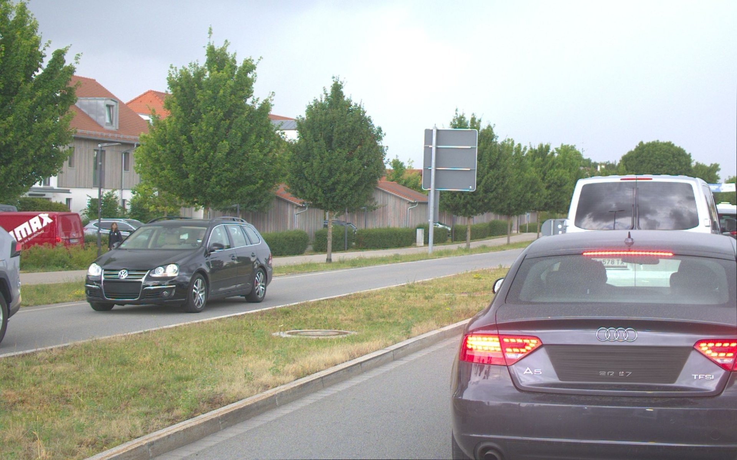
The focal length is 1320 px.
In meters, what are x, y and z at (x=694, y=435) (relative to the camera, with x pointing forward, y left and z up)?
(5.88, -1.47, -0.94)

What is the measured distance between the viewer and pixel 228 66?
38983 mm

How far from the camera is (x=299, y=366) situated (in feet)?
39.1

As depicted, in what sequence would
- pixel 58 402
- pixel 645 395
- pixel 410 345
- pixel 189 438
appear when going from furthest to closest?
pixel 410 345, pixel 58 402, pixel 189 438, pixel 645 395

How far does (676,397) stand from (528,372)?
0.68 meters

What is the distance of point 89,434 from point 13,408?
171cm

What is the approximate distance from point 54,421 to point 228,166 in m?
29.1

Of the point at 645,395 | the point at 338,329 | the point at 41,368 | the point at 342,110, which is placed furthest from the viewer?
the point at 342,110

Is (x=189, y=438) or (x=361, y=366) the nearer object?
(x=189, y=438)

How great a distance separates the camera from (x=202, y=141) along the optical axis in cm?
3882

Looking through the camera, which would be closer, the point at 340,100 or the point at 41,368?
the point at 41,368

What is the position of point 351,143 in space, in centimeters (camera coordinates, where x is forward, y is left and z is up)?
(4987, 58, 309)

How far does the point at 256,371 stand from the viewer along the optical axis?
11586 millimetres

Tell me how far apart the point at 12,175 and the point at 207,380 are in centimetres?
1695

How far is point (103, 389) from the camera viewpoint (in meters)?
10.6

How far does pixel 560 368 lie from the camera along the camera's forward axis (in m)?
6.16

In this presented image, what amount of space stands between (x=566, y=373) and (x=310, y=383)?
5171mm

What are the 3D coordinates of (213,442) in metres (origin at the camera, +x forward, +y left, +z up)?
(8.76, 1.02, -1.44)

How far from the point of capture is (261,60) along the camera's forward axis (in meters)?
39.7

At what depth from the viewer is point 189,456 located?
832 cm

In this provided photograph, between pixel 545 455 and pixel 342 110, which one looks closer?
pixel 545 455

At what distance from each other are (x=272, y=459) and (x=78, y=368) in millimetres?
4158

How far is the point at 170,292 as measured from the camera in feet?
64.0
